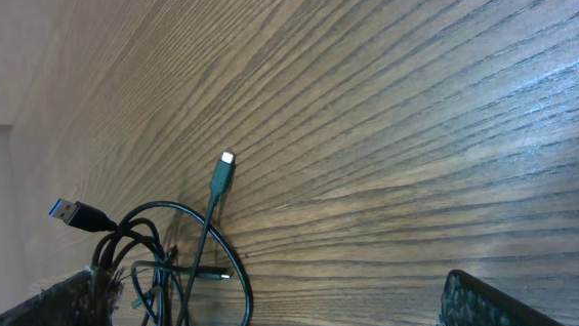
nearer the camera, point <189, 325> or point <479, 73>: point <479, 73>
nearer the camera, point <184, 186> or point <123, 113>: point <184, 186>
nearer the camera, point <564, 279> or point <278, 153>: point <564, 279>
point <204, 24> depth: 254 millimeters
Distance (point <564, 279>, point <204, 24>): 259 millimeters
measured distance point <184, 186> to point <189, 325>: 125 millimeters
